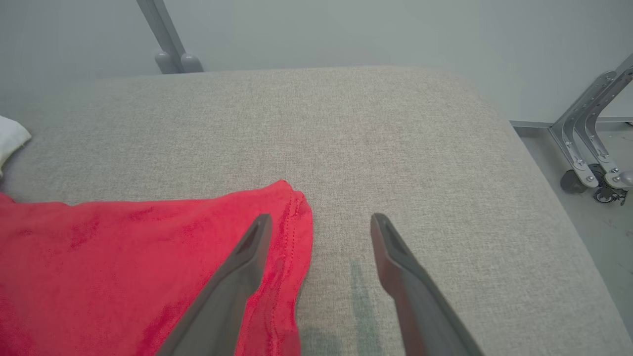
closer one? the surface at (555, 278) / the surface at (308, 70)

the surface at (555, 278)

closer one? the surface at (343, 15) / the surface at (474, 324)

the surface at (474, 324)

closer one? the surface at (436, 246) / the surface at (384, 344)

the surface at (384, 344)

For the log: distance between the surface at (308, 70) and the surface at (436, 246)?

about 233 mm

The surface at (272, 299) — depth?

about 138 mm

